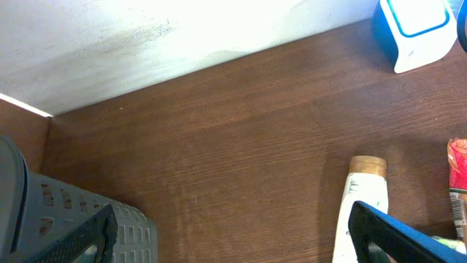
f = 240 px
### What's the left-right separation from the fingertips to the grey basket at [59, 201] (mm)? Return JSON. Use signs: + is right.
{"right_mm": -172}

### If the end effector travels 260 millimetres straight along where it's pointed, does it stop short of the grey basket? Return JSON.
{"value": false}

